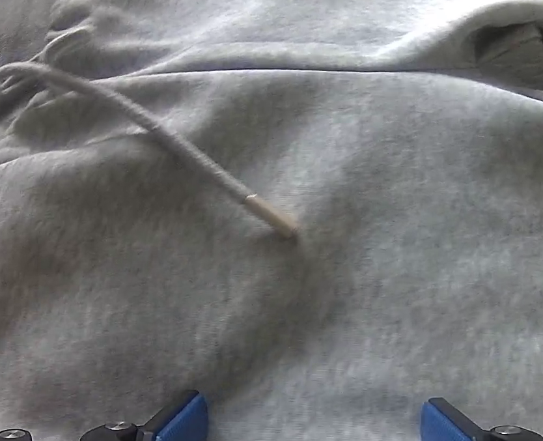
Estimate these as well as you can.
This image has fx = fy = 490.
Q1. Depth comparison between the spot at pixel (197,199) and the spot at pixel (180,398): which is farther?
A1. The spot at pixel (197,199) is deeper.

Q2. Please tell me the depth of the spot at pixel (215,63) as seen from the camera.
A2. Looks like 201 millimetres.

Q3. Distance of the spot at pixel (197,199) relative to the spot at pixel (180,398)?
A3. I get 73 millimetres.

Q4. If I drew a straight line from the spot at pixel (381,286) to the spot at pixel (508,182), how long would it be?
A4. Estimated: 72 millimetres.

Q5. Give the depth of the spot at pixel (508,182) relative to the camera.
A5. 182 millimetres.

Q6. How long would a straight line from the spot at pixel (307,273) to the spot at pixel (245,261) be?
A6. The distance is about 21 millimetres.

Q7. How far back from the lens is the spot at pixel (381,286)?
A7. Close to 164 millimetres.

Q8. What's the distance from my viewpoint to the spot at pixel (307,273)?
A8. 165 millimetres, roughly.

